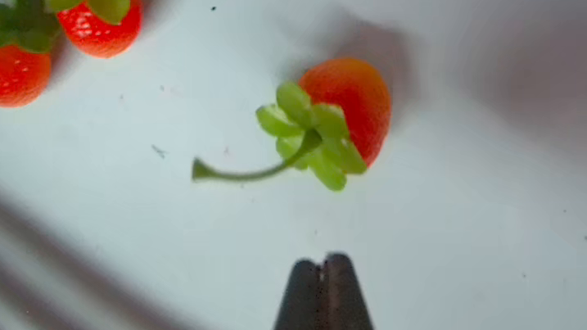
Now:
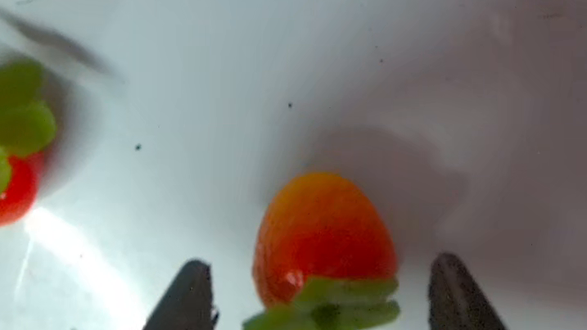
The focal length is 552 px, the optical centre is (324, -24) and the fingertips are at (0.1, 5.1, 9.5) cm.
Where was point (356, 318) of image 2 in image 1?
[351, 161]
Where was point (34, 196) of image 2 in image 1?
[136, 35]
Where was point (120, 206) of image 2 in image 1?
[196, 52]
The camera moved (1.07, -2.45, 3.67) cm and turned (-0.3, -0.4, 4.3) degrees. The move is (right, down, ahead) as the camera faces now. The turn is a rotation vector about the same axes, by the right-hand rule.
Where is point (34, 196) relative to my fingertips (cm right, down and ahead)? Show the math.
Same point in image 1: (136, 35)
Lens distortion: small
With the camera's turn undone = (136, 35) rotated by (0.3, 0.4, -4.3) degrees = (145, 46)
Disparity in y = 46 - 196 = -150 px
Pixels from centre = 46 - (-24) = 70 px
Depth = (focal length · move down - pixels from centre · move ahead) / disparity = (552 · (-2.45) - 70 · 3.67) / (-150) = (-1352.4 - 256.9) / (-150) = -1609.3 / (-150) = 10.7 cm
Right of the camera ≈ -5.6 cm
Down from the camera ≈ 4.0 cm
From the fingertips = (right, down, depth) - fingertips = (-5.6, 4.0, 10.7) - (0.1, 5.1, 9.5) = (-5.7, -1.1, 1.2) cm
Between the fingers? no
